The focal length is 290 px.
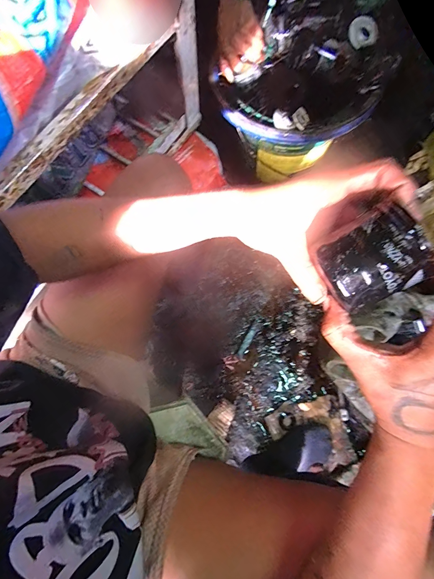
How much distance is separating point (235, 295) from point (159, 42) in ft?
1.994

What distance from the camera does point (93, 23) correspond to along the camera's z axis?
0.416m

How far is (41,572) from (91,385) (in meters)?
0.220

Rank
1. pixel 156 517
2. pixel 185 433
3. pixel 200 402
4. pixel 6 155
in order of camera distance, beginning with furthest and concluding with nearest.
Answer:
pixel 200 402, pixel 185 433, pixel 6 155, pixel 156 517

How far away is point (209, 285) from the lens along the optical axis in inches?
35.22

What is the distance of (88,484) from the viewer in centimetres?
26.4

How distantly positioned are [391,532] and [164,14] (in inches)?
28.06

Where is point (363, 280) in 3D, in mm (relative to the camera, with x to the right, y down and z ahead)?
(102, -6, 206)

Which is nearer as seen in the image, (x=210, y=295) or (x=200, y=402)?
(x=200, y=402)

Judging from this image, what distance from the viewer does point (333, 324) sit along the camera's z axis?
0.229 meters

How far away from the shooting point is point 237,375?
823 mm

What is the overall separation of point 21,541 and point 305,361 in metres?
0.740

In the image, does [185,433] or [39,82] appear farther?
[185,433]

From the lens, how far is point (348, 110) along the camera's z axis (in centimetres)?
70.1

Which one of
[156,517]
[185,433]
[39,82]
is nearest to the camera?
[156,517]

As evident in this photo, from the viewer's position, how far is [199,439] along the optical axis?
0.538m

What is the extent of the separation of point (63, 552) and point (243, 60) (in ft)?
2.618

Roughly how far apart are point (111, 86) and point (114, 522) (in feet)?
2.034

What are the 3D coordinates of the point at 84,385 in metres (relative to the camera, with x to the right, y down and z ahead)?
(-0.186, 0.135, 0.408)

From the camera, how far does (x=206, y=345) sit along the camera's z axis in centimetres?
84.7

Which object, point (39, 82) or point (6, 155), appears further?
point (6, 155)

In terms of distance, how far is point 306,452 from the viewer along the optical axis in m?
0.709

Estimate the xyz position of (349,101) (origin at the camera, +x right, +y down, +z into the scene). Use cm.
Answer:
(30.8, -43.4, 69.0)
